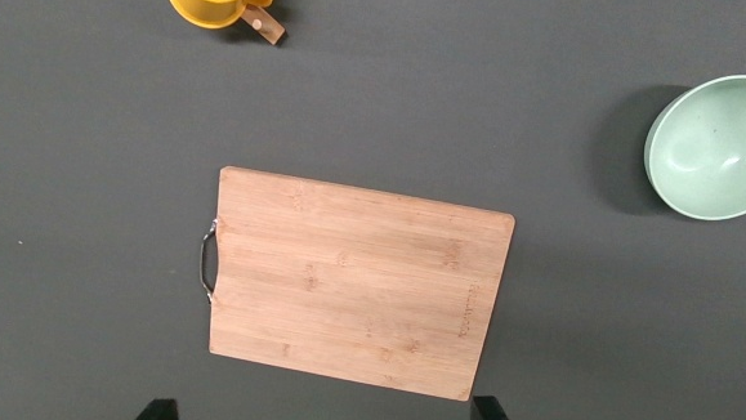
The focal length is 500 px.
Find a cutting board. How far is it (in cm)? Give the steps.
Pixel: (357, 299)
Edges: (218, 258), (492, 309)
Span in the image = sqrt((492 - 218)^2 + (309 - 258)^2) = 279 px
Physical span: about 32.6 cm
Depth = focal length * physical span / span in the image = 500 * 32.6 / 279 = 58.4 cm
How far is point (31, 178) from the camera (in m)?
0.592
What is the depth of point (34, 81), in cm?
55.8
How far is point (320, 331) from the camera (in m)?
0.607
